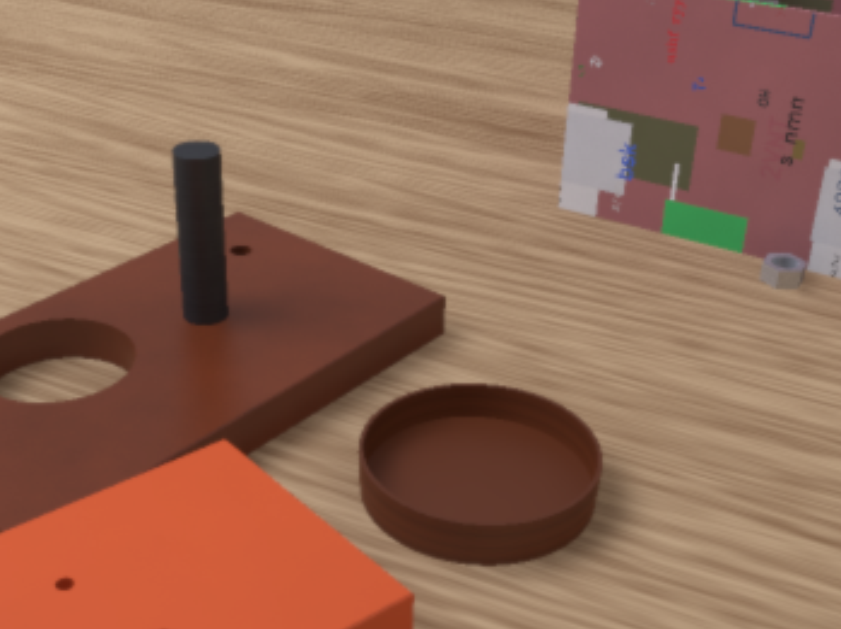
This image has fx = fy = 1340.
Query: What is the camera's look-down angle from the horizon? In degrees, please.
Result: ~30 deg
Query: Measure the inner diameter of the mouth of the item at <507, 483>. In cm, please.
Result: ~6 cm
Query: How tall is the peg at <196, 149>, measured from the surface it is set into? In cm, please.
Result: ~5 cm
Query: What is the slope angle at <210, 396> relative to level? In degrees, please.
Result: ~0 deg
